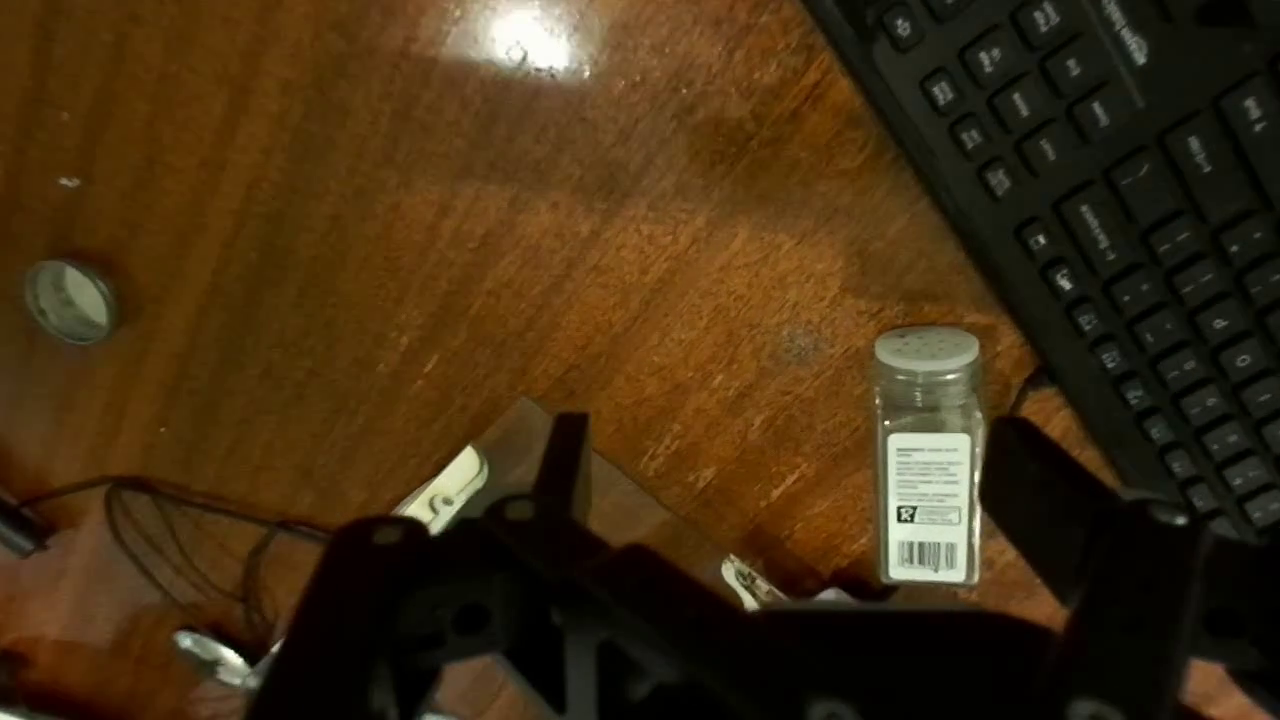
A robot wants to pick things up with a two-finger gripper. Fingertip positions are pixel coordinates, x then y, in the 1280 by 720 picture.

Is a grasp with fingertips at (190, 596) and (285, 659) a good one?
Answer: No

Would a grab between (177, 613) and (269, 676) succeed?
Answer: Yes

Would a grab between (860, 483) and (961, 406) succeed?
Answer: No

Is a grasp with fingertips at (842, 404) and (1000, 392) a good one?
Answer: Yes

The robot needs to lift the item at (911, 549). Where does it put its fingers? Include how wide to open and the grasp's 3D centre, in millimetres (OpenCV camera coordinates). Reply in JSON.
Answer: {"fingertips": [[842, 447], [977, 445]], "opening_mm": 56, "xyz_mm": [115, 37, 320]}

